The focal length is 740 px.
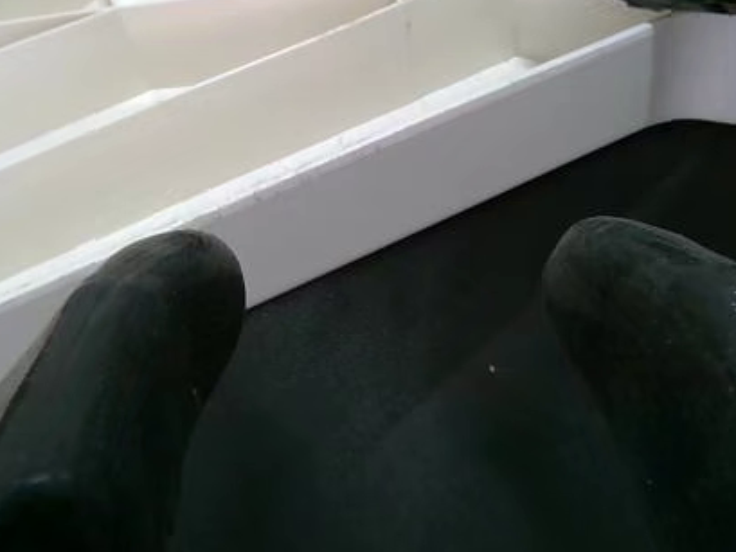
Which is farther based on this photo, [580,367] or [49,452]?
[580,367]

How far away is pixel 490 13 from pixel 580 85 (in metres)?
0.042

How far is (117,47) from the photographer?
0.228 meters

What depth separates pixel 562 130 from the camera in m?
0.190

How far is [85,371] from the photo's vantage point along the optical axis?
6.4 cm

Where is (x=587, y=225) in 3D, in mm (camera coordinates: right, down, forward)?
(28, -7, 97)

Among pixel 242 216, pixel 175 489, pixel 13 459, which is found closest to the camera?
pixel 13 459

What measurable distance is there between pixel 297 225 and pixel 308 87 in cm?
4.8

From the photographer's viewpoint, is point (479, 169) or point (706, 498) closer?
point (706, 498)

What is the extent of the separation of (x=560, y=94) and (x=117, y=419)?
0.148 meters

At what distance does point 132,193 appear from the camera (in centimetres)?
19.5

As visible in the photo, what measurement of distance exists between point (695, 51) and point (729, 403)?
14.7 centimetres

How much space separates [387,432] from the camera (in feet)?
0.539

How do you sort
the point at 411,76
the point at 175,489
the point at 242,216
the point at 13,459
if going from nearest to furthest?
the point at 13,459, the point at 175,489, the point at 242,216, the point at 411,76

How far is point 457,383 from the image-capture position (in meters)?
0.168

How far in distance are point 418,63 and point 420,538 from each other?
127 millimetres

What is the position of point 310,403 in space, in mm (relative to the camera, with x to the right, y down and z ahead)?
(-14, 29, 172)

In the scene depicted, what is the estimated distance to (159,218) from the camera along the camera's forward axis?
200 millimetres

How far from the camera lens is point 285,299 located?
0.187 meters

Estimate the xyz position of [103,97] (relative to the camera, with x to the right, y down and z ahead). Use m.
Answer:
(-0.087, -0.058, 0.233)

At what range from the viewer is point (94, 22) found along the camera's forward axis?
8.81 inches

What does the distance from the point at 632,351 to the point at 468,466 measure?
0.081 m

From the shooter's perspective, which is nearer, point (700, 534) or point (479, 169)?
point (700, 534)
